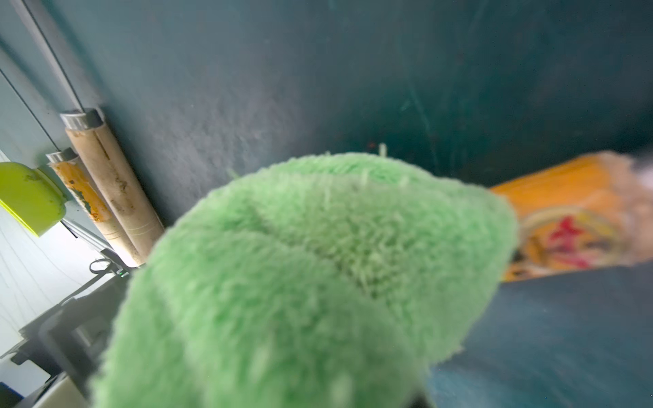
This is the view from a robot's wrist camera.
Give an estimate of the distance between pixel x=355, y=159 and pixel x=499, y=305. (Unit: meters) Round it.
That's roughly 0.08 m.
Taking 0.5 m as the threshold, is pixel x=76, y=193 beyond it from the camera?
no
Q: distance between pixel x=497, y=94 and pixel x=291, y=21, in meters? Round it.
About 0.06 m apart.
